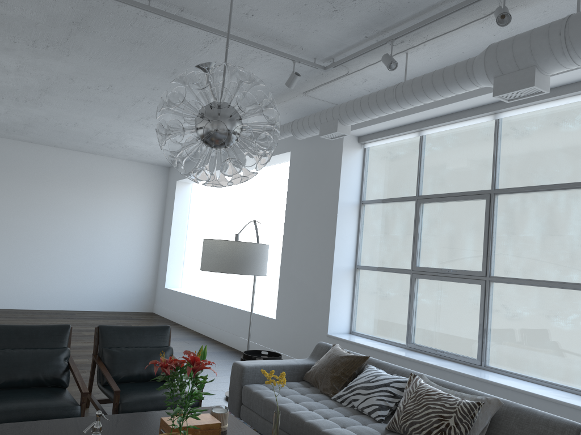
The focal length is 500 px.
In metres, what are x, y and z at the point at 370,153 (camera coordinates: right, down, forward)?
(2.46, -1.99, 15.54)

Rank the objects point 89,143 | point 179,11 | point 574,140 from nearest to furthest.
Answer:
point 179,11 < point 89,143 < point 574,140

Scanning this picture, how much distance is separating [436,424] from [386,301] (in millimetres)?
12056

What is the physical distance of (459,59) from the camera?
4311 millimetres

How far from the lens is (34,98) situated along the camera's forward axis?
670cm

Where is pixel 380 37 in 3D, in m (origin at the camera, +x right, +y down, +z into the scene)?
(0.72, -1.45, 4.03)

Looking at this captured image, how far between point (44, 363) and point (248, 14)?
3059mm

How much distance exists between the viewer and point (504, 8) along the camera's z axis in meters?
3.03

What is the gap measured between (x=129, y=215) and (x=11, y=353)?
7.30m

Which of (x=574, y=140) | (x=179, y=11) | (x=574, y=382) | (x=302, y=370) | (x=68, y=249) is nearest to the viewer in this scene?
(x=179, y=11)

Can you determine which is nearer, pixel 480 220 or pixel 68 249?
pixel 68 249

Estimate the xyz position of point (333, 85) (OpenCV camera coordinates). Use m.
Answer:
(0.44, -1.37, 5.20)

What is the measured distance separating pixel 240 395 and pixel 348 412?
93 centimetres

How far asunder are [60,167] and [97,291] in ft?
8.64

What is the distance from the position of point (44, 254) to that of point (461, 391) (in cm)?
897

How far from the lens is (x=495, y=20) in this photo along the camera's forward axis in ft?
11.9

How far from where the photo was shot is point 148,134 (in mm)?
8192

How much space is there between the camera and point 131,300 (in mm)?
10769

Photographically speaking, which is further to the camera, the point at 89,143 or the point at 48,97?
the point at 89,143

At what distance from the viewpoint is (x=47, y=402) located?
10.8 ft

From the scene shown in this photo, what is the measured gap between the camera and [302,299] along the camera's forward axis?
622 cm

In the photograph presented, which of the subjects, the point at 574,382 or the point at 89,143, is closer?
the point at 89,143

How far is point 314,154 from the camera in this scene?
6380 mm
